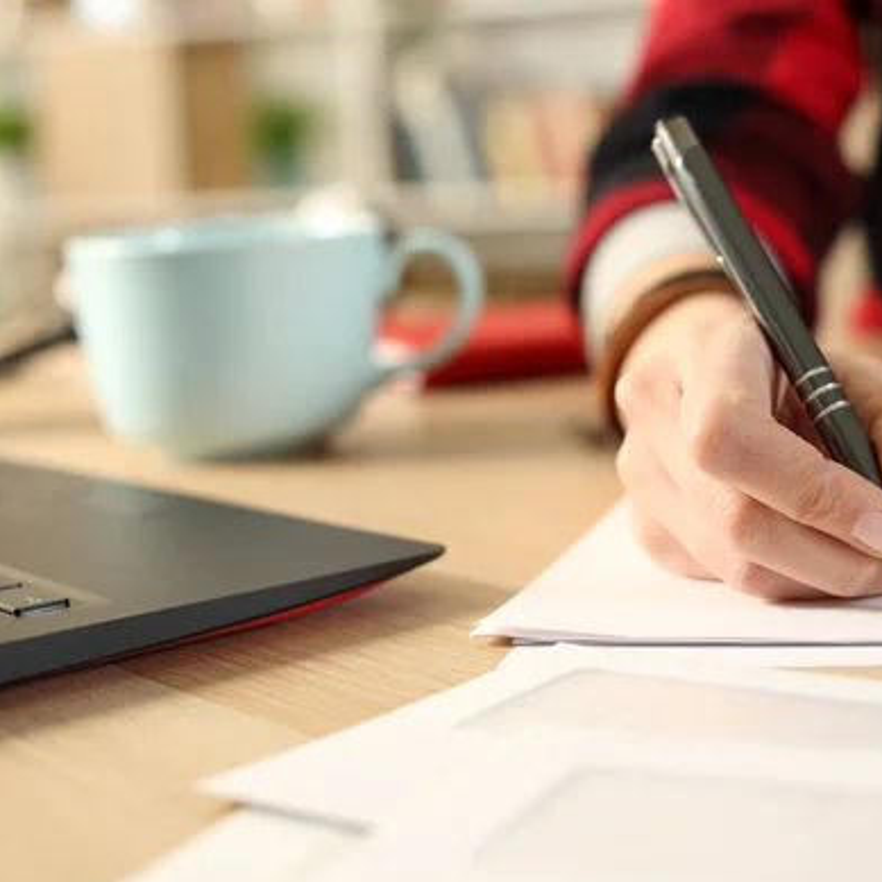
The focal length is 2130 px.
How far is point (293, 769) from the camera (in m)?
0.395
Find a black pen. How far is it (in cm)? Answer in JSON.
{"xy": [778, 320], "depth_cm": 50.7}
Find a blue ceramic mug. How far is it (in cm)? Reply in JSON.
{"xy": [246, 325], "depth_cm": 68.9}
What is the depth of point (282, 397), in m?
0.703
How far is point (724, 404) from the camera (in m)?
0.479
